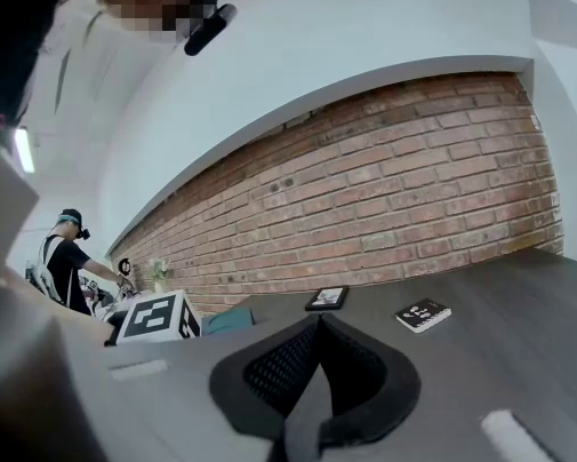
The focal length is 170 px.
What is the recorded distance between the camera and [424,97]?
373 mm

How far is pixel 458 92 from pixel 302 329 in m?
0.790

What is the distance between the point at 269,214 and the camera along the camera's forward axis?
712 millimetres

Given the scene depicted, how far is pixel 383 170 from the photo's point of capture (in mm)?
482

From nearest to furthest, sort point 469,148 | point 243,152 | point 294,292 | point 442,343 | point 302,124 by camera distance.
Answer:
point 442,343, point 469,148, point 302,124, point 294,292, point 243,152

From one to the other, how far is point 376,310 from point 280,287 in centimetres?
43.1

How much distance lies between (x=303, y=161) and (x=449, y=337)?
0.656 metres

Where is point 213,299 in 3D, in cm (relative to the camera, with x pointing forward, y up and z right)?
(97.2, -39.5, -45.3)

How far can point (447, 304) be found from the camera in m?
0.264

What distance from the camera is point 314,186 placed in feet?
1.983

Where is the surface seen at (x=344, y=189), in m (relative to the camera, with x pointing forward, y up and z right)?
(0.554, 0.143, 0.187)

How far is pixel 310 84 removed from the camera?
438 millimetres

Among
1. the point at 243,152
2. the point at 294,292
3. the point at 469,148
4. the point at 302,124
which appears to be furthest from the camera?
the point at 243,152

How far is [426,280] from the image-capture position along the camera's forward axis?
0.403 metres

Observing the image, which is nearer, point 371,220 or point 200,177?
point 371,220

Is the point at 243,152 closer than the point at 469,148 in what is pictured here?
No

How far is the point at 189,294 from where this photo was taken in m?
1.114

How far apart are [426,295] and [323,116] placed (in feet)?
2.215

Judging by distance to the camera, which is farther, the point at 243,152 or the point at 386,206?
the point at 243,152

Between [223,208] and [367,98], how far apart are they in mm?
777

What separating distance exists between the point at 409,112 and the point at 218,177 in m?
0.865

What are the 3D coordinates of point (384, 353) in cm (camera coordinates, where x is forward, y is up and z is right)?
(5.4, -5.1, 3.7)

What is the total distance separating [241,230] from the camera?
79.6cm
